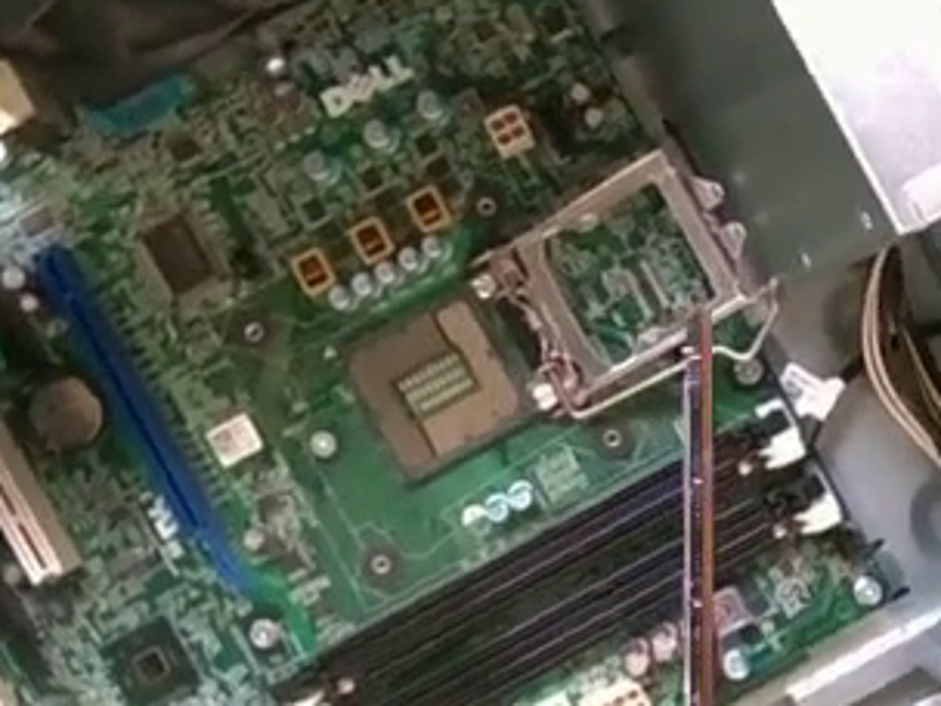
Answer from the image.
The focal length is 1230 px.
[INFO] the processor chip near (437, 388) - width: 0.040 m
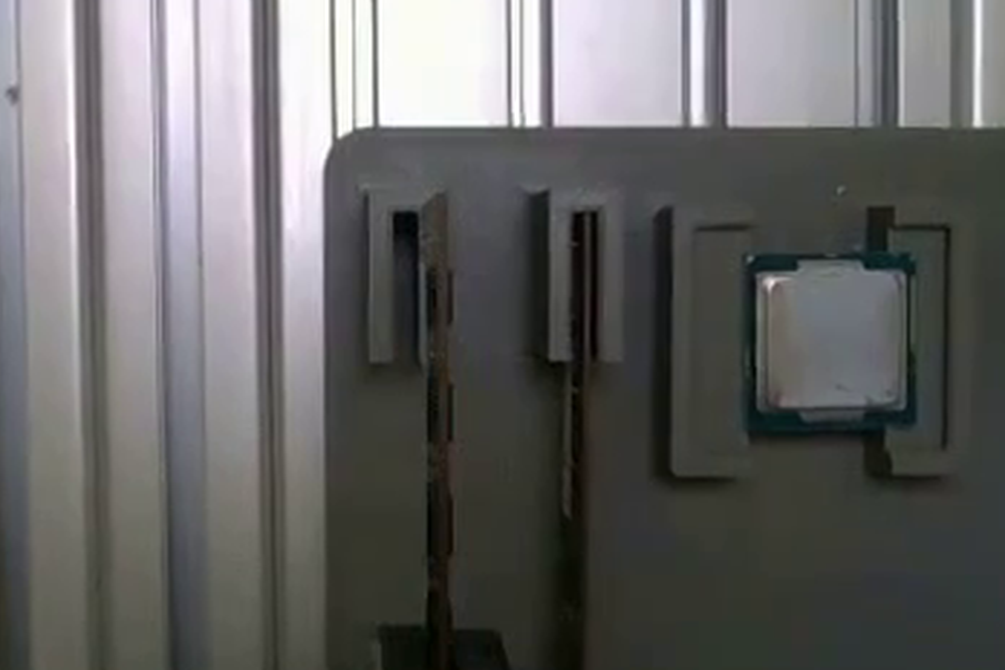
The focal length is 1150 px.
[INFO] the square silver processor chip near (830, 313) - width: 0.033 m
